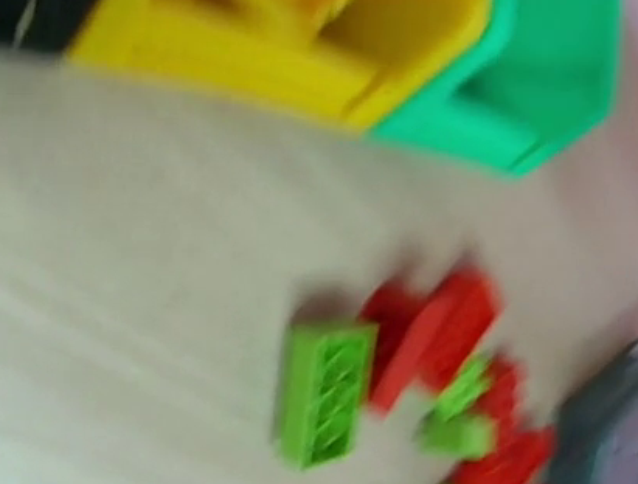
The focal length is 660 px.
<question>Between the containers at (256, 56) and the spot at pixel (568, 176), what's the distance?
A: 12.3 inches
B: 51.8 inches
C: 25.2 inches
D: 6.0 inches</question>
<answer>A</answer>
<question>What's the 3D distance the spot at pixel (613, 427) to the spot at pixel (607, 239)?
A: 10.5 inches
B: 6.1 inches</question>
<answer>B</answer>
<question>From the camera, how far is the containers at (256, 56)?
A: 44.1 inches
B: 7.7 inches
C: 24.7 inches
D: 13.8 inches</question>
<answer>B</answer>
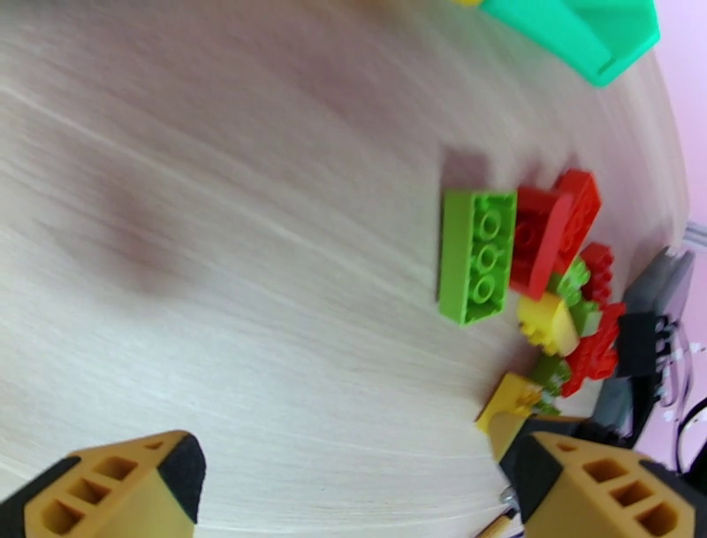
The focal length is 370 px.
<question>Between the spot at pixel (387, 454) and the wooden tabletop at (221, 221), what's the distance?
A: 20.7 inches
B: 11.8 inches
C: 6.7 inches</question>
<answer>C</answer>
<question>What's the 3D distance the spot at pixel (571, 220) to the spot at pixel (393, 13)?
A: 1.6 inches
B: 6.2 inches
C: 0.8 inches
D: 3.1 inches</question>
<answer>B</answer>
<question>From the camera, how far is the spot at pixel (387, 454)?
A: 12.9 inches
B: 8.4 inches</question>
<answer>B</answer>
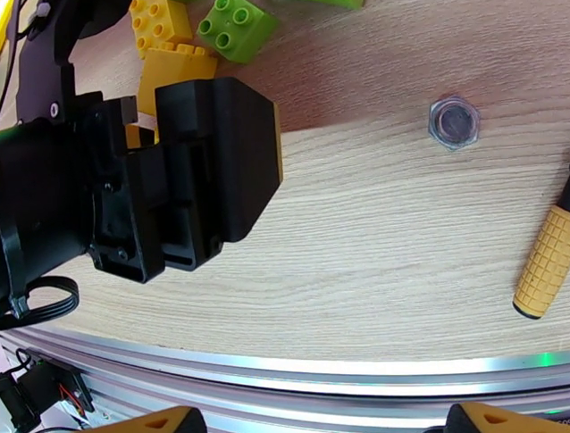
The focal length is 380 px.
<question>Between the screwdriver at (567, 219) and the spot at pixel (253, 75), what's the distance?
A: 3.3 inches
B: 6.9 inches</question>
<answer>B</answer>
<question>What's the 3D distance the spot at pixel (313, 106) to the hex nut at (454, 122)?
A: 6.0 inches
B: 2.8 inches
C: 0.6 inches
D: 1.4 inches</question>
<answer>B</answer>
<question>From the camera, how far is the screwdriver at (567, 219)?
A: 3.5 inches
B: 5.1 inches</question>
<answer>B</answer>
